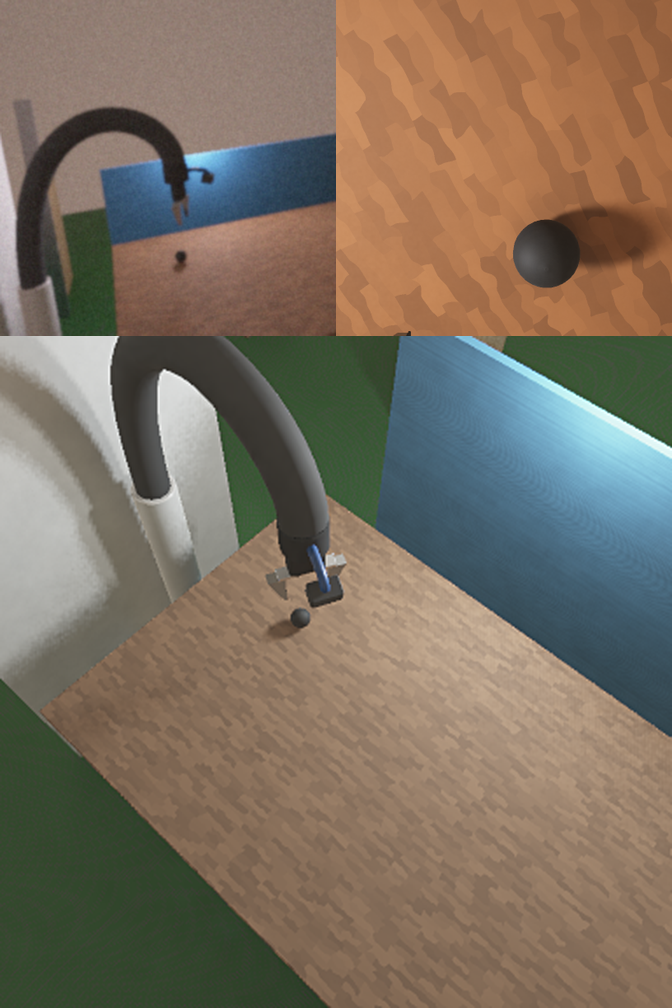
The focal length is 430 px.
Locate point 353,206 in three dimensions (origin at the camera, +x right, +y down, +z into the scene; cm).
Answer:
(-8.7, 2.3, 25.6)

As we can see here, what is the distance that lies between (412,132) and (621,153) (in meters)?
0.12

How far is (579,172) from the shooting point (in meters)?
0.24

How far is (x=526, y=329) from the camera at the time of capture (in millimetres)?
268

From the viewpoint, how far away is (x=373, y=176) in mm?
250

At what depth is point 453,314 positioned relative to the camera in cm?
26.9

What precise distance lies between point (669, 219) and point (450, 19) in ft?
0.53

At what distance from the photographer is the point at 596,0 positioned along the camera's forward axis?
0.711 ft

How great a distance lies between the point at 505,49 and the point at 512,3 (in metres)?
0.02

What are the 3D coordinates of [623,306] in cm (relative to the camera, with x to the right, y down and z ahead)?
(7.3, 8.4, 25.8)

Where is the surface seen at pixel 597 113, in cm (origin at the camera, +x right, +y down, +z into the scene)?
(5.1, -3.0, 23.1)

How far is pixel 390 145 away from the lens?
0.803ft

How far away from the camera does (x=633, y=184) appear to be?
0.24 meters

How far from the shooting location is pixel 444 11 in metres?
0.22

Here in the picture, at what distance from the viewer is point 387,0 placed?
0.740 ft
